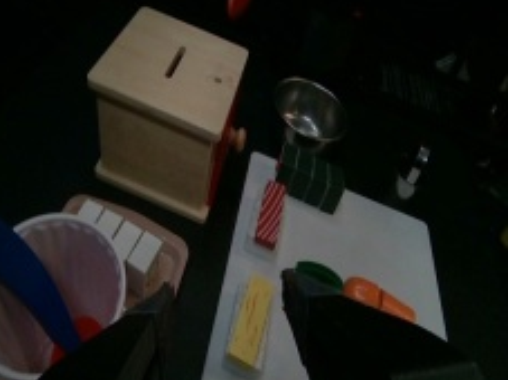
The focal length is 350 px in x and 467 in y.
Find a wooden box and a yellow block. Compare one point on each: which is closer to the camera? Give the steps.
Wooden box: at (166, 88), depth ≈ 37.5 cm
Yellow block: at (249, 334), depth ≈ 33.3 cm
Comparison: 33.3 < 37.5
Answer: yellow block
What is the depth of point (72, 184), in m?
0.427
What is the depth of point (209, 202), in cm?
43.7
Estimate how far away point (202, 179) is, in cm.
40.2
